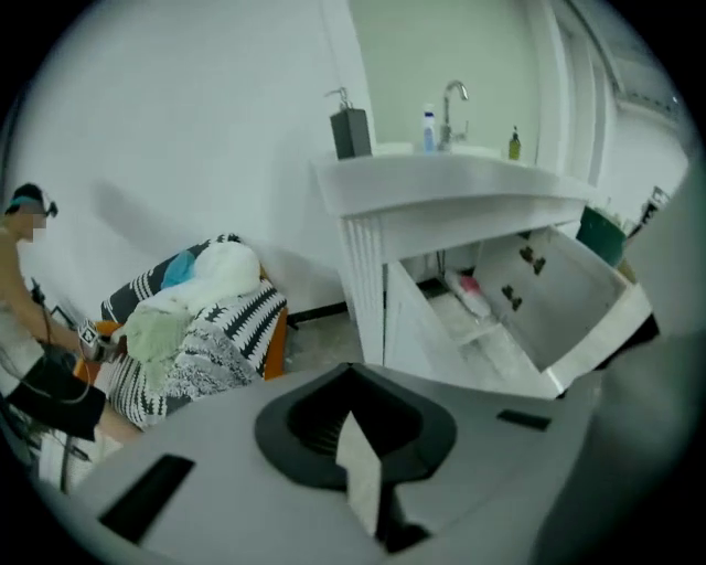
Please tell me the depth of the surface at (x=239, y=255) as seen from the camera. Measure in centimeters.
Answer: About 49.2cm.
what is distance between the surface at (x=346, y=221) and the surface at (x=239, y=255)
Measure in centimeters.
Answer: About 48.4cm.
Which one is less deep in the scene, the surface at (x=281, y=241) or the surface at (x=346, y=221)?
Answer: The surface at (x=346, y=221).
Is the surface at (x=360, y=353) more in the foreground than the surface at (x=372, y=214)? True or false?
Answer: False.
